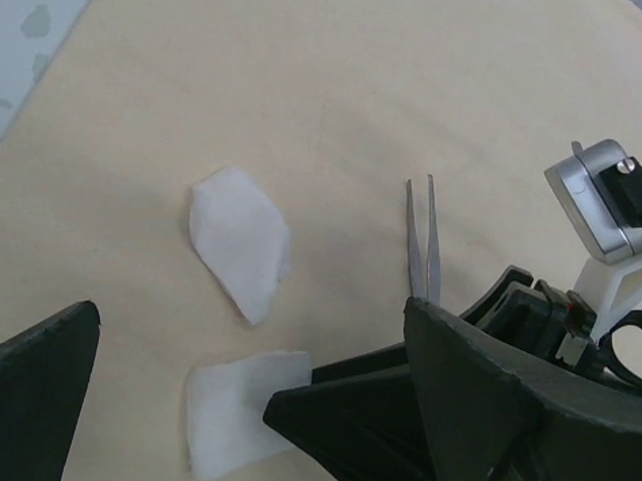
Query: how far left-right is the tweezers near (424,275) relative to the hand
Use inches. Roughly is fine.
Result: 4 inches to the right
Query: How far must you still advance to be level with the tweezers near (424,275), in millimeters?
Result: 104 millimeters
